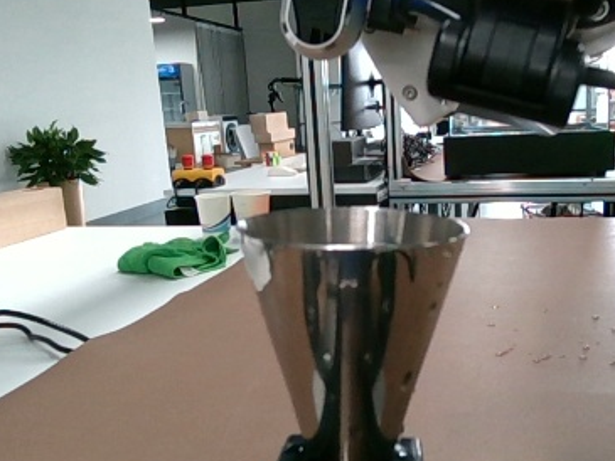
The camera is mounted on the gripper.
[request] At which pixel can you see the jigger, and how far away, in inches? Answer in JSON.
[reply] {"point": [351, 312], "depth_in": 5}
